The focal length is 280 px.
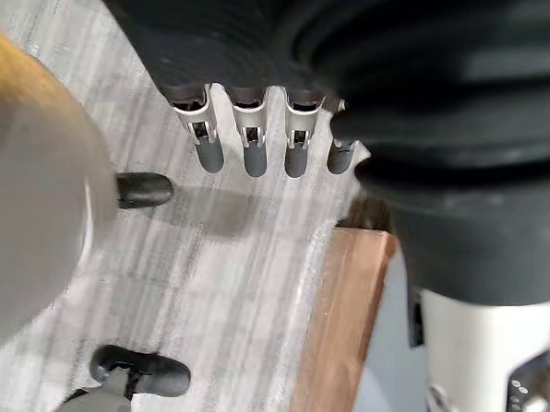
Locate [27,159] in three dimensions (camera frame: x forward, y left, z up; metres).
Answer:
(0.147, 0.127, 0.023)

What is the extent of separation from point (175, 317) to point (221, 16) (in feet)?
2.006

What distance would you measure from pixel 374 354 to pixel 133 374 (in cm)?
43.9

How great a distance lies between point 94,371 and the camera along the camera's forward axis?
1.750 feet

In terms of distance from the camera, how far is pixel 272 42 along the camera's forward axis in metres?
0.068

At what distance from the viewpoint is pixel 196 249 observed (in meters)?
0.585

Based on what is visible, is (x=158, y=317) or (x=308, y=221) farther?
(x=308, y=221)

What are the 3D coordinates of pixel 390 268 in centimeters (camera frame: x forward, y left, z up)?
(46.5, -19.7, -10.7)

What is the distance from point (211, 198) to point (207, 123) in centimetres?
46.1

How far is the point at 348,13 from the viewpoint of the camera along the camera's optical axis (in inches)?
2.01

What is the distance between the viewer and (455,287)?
5.5 cm

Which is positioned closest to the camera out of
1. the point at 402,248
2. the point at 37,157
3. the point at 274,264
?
the point at 402,248

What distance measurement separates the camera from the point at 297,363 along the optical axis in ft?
2.047

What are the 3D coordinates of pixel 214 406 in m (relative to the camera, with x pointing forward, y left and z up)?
(0.597, 0.131, -0.434)

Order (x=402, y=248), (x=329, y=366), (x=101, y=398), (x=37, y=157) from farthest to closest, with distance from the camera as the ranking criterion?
1. (x=329, y=366)
2. (x=101, y=398)
3. (x=37, y=157)
4. (x=402, y=248)

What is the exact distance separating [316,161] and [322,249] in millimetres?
208

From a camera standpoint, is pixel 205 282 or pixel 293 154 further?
pixel 205 282

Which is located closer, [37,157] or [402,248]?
[402,248]

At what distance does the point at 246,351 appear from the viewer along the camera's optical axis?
0.616 metres

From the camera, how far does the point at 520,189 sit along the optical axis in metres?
0.044

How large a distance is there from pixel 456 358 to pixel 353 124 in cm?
5.7

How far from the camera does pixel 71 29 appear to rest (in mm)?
529

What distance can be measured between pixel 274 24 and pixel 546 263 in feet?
0.230
